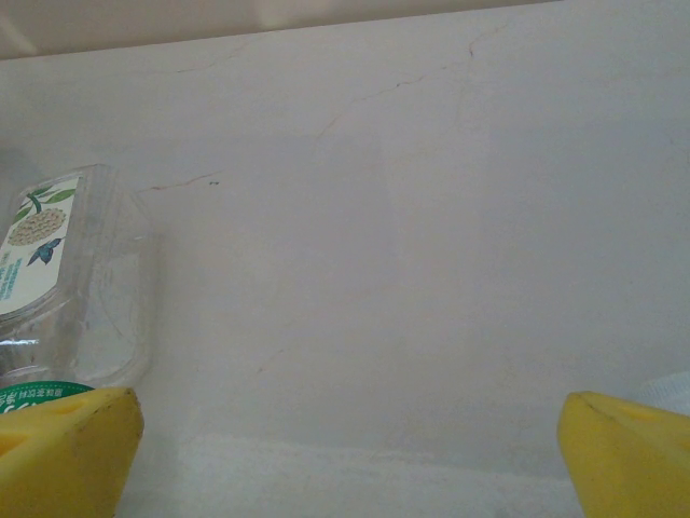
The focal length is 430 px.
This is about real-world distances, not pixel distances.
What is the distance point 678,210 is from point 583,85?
0.12 metres

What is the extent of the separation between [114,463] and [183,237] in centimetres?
17.6

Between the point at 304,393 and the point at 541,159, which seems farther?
the point at 541,159

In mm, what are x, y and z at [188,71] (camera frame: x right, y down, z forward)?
(-142, -172, 387)

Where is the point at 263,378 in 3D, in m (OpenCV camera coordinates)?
(-0.034, 0.051, 0.182)

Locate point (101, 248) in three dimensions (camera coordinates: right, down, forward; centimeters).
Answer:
(-10.5, -0.5, 18.3)

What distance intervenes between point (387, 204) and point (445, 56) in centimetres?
16.6

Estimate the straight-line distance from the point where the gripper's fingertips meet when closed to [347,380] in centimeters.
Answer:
8.3

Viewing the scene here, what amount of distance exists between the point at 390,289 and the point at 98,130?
0.29 meters

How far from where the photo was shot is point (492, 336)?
0.18 metres

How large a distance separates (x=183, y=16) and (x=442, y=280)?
0.41 m

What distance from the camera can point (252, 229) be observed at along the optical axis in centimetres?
24.1

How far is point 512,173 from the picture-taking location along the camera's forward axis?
235 mm

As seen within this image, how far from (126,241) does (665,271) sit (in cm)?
26.5

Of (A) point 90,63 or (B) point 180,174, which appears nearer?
(B) point 180,174

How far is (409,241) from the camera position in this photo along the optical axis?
0.22m

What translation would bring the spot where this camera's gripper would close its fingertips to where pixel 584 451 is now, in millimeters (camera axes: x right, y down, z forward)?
(48, 6, -8)

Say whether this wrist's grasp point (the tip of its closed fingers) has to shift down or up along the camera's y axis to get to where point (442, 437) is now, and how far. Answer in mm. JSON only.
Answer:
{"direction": "down", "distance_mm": 32}

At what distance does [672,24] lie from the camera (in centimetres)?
30.3

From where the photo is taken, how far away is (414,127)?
0.908 ft

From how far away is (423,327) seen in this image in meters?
0.18

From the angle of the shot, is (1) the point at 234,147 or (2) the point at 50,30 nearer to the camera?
(1) the point at 234,147

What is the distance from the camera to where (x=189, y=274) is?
227 millimetres

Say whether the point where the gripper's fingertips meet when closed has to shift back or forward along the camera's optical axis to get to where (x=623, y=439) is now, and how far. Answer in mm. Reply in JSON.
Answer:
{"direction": "back", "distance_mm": 20}

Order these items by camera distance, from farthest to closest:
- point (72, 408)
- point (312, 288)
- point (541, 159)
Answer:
point (541, 159)
point (312, 288)
point (72, 408)

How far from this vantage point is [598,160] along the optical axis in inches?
9.08

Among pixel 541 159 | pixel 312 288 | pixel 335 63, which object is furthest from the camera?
pixel 335 63
